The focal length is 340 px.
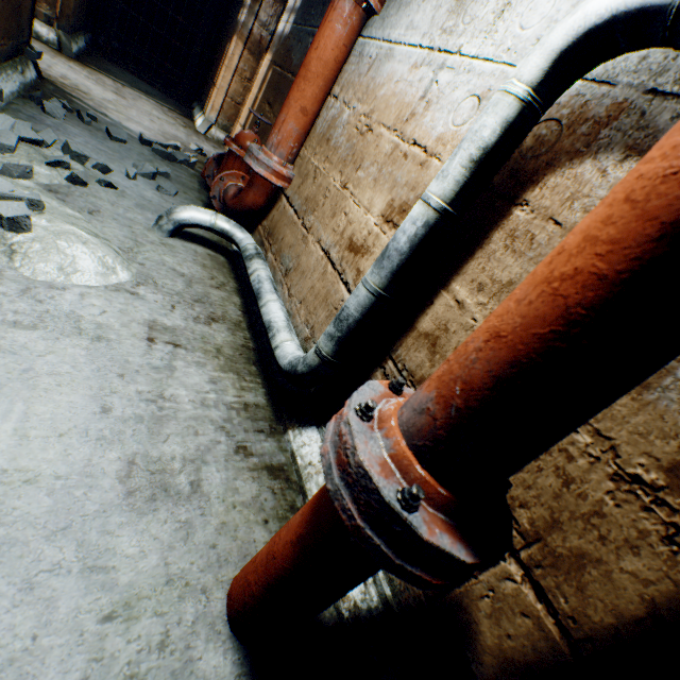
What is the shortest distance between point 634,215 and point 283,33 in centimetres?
394

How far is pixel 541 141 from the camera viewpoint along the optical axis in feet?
3.28

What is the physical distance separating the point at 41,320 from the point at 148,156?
259cm

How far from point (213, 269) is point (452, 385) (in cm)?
210

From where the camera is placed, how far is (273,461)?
140cm

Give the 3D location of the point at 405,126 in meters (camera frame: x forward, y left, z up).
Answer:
(1.50, -0.29, 0.94)

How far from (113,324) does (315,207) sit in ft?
3.95

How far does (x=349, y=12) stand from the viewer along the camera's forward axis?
186 centimetres

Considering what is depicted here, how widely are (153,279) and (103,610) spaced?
58.9 inches

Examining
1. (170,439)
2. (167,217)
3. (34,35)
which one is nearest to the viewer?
(170,439)

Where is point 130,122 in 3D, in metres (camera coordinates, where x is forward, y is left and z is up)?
(3.62, 2.24, 2.32)

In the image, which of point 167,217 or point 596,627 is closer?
point 596,627

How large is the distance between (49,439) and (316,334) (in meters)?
1.06

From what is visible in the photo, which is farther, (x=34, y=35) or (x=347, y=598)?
(x=34, y=35)

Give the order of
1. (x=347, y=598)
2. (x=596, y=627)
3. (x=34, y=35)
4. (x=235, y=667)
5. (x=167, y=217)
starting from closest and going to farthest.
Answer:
(x=596, y=627)
(x=235, y=667)
(x=347, y=598)
(x=167, y=217)
(x=34, y=35)

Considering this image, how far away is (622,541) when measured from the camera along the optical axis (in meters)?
0.69

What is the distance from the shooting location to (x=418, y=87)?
1485 mm

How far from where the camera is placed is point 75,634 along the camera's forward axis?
2.48 feet

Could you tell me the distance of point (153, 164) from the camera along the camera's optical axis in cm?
312

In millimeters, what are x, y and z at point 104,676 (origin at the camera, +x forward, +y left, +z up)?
(736, 509, -728)

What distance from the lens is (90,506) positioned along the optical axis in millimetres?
946

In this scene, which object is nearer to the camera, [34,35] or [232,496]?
[232,496]

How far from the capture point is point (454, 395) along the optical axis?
0.55 m
